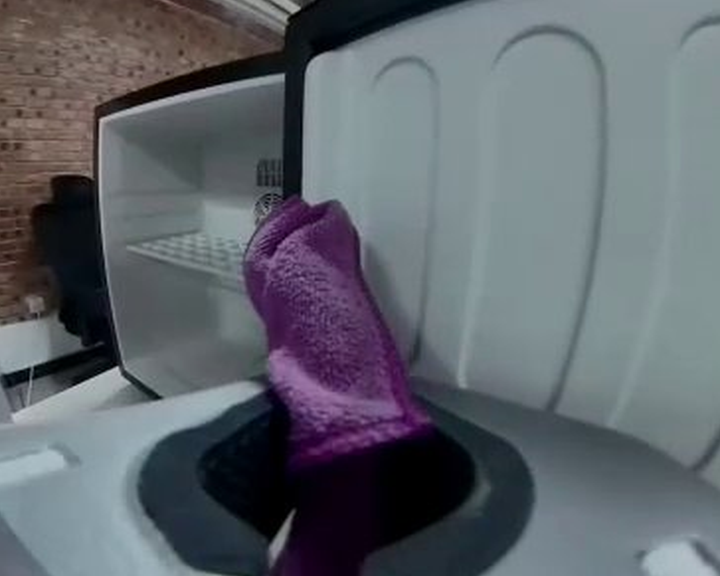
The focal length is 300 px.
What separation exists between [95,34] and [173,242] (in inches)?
69.37

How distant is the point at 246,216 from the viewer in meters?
0.49

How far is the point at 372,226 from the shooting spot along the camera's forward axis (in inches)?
4.79

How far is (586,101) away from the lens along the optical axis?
0.204 ft

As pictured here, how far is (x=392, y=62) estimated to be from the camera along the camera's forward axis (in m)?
0.10

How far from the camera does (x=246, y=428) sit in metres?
0.08

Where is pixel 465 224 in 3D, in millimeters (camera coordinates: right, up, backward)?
(36, 21, -97)

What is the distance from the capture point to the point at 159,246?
0.40 metres

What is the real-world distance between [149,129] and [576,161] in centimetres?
49.9

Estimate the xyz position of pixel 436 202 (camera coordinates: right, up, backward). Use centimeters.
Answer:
(2.8, 3.0, -10.2)

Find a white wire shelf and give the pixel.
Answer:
(190,252)

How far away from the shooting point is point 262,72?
0.19 meters

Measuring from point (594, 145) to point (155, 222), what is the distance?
1.755 feet

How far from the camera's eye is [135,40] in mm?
1099

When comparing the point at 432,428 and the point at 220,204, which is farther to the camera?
the point at 220,204

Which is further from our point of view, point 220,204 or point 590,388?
point 220,204

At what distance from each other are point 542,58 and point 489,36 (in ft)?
0.07

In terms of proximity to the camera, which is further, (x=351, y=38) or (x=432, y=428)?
(x=351, y=38)
